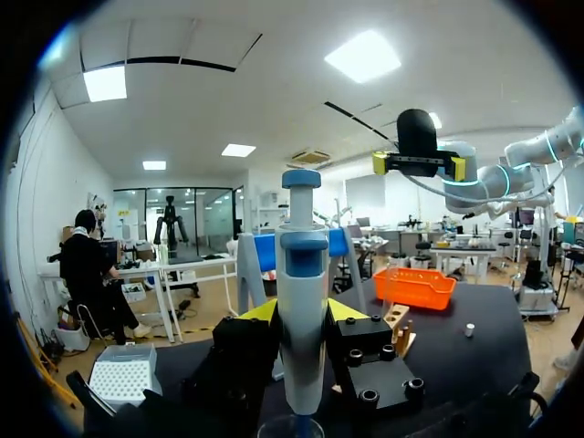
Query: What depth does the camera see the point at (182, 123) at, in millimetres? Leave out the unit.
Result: 2213
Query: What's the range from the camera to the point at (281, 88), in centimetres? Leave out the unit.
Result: 184.6
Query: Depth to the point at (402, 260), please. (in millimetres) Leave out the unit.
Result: 3427
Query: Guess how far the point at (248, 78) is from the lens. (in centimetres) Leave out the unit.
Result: 157.0
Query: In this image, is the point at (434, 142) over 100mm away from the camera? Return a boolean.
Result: true
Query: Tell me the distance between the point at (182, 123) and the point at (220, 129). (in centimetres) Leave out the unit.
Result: 64.6
